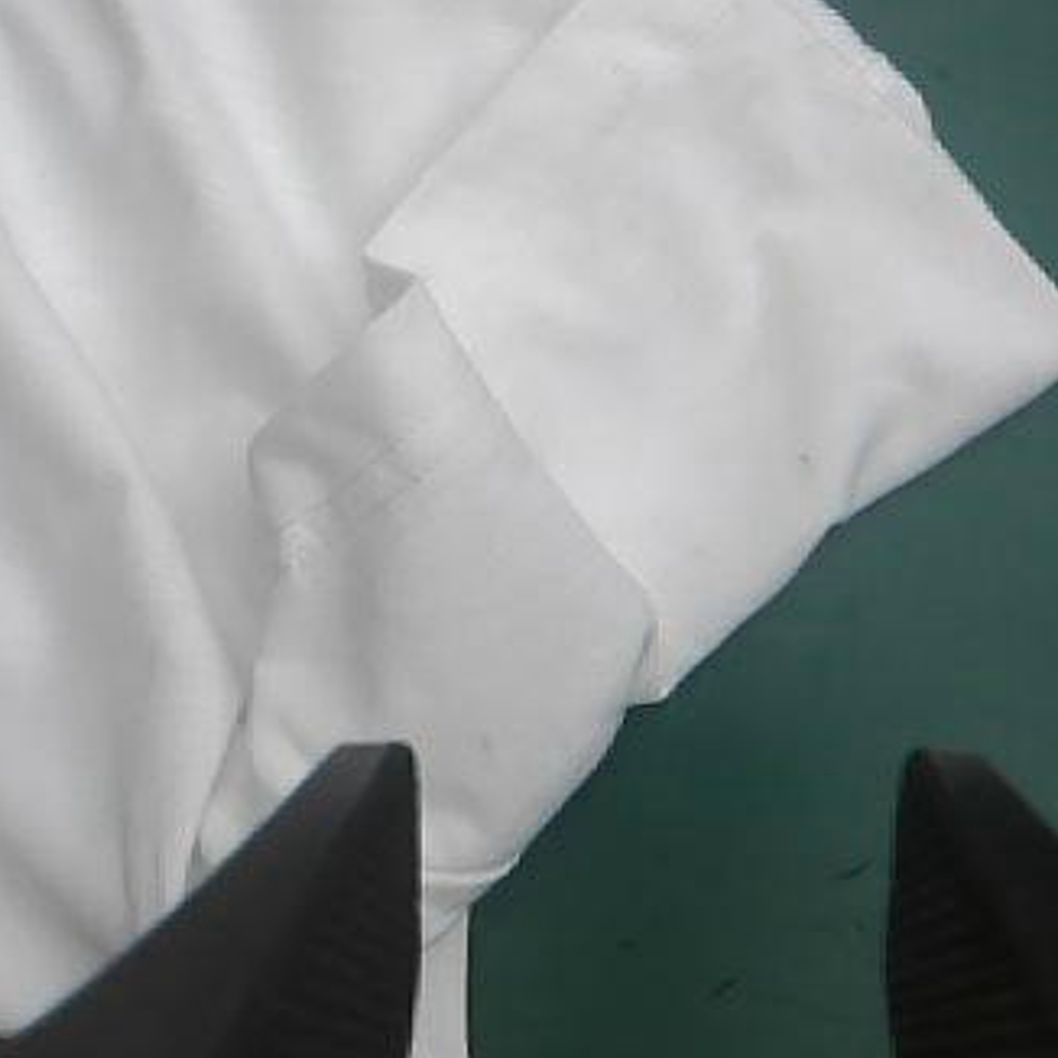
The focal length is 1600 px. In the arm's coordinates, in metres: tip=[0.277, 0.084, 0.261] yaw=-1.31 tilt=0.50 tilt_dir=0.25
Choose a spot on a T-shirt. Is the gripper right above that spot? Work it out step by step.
T-shirt: at (270, 264)
Where the gripper would land: (637, 740)
Gap right in the picture ~ -0.071 m
Gap up in the picture ~ 0.088 m
Picture right, in the arm's axes = (cos(yaw), sin(yaw)) = (cos(-1.31), sin(-1.31)) = (0.258, -0.966)
Picture up, in the arm's axes = (-sin(yaw), cos(yaw)) = (0.966, 0.258)
Move = gap right * picture right + gap up * picture up = -0.071 * (0.258, -0.966) + 0.088 * (0.966, 0.258) = (0.067, 0.091) m
Goal = tip + move = (0.277, 0.084) + (0.067, 0.091) = (0.344, 0.175) m
Length of the move = sqrt(0.067**2 + 0.091**2) = 0.113 m
Lined up (within 0.02 m)? 0.113 >= 0.02, so no
